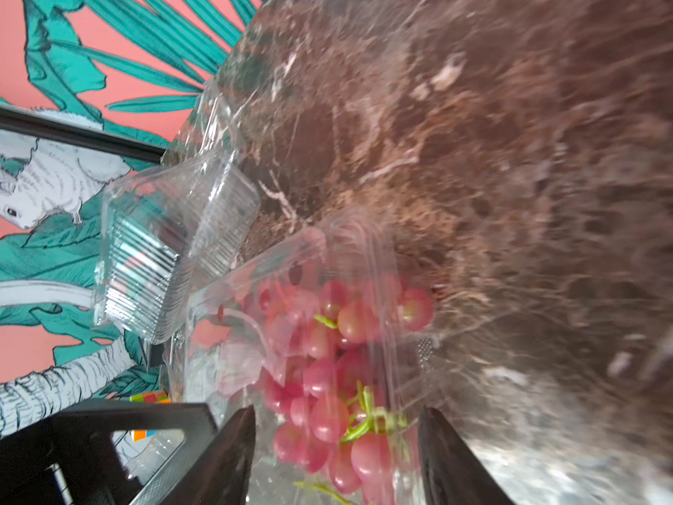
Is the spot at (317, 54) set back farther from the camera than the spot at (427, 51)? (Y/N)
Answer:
Y
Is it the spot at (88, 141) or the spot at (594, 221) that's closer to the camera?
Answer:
the spot at (594, 221)
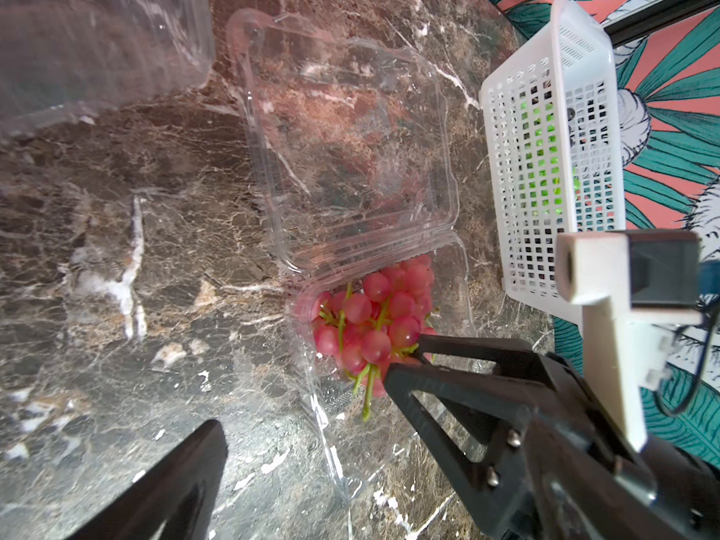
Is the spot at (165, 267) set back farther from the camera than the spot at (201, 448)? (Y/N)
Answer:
Y
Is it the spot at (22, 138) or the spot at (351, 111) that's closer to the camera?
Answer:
the spot at (22, 138)
